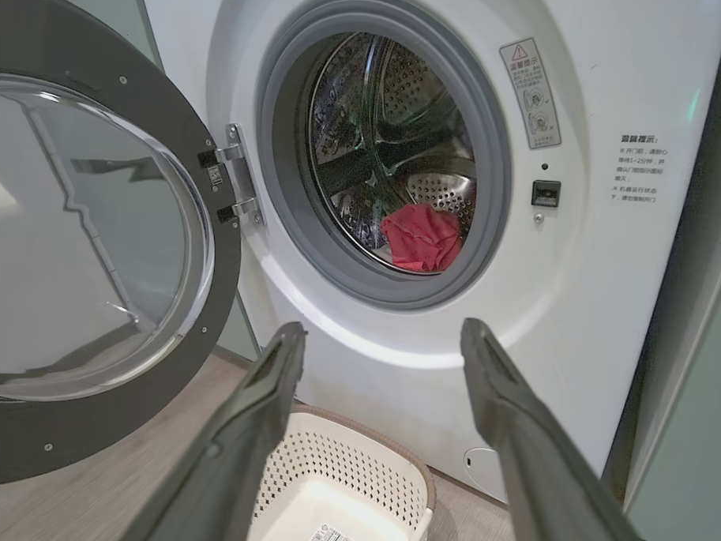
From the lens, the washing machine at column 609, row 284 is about 30.4 cm away.
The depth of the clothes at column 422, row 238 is 58.4 cm.
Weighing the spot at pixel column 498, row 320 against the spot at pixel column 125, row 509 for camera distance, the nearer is the spot at pixel column 498, row 320.
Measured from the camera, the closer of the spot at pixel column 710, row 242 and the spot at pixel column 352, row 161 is the spot at pixel column 710, row 242.
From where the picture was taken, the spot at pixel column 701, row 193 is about 27.6 cm away.
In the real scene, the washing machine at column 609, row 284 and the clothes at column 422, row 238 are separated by 30.7 cm, point to point.
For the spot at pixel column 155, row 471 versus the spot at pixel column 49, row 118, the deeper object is the spot at pixel column 155, row 471.
